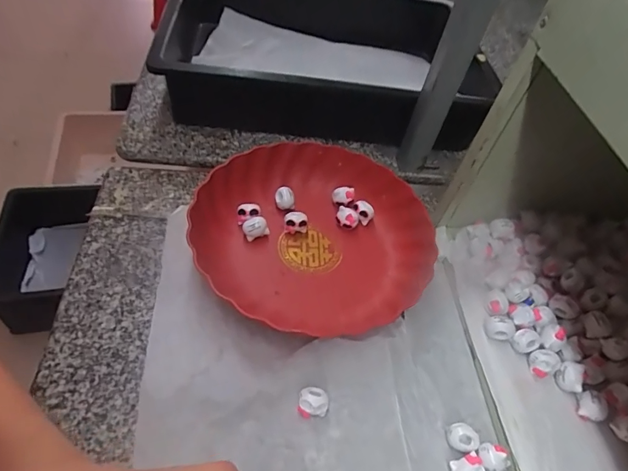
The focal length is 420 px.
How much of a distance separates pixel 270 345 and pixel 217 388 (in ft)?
0.202

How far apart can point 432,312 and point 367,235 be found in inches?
4.40

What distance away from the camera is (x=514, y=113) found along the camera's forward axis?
0.378m

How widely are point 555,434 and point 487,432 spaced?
5.4 cm

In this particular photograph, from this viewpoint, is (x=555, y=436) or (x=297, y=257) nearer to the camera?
(x=555, y=436)

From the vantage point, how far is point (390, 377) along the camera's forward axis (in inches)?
14.83

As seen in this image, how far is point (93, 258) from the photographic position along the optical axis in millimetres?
417

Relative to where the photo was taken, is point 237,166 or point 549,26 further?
point 237,166

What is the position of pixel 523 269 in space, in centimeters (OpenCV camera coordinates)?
(22.2, 3.6, 44.4)

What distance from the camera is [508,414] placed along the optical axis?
0.366 m

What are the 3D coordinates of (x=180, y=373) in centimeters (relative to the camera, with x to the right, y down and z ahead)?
(-10.9, 11.2, 34.1)

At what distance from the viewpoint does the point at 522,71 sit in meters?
0.348

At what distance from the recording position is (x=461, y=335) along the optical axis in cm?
41.7

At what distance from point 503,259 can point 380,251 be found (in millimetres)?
130

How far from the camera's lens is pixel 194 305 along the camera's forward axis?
395 mm

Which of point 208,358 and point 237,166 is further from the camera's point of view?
point 237,166

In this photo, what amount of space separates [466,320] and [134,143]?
0.437 m

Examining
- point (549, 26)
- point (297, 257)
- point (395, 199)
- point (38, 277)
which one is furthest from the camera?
point (38, 277)

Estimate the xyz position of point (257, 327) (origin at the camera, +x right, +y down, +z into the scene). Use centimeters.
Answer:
(-5.3, 8.6, 39.0)

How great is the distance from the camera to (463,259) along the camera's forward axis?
1.509ft

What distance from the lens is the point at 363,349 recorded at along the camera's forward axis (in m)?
0.384

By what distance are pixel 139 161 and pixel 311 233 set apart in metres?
0.238

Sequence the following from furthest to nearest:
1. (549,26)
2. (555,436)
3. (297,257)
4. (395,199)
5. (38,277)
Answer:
(38,277) → (395,199) → (297,257) → (555,436) → (549,26)
